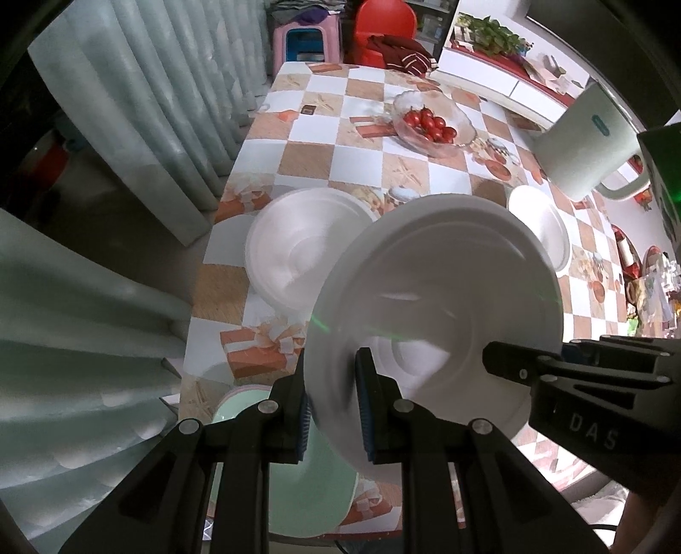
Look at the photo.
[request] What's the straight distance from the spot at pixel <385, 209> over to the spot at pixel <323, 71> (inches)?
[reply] Close to 12.6in.
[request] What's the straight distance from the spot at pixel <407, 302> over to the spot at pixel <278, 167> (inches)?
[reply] Close to 10.0in.
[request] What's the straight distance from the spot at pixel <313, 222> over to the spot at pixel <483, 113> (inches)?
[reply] Close to 16.3in.
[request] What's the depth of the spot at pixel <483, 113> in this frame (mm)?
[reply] Around 356mm.
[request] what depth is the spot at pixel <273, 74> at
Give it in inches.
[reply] About 40.4in from the camera.
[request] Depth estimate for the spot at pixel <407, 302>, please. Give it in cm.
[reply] Somewhere near 13.8cm.
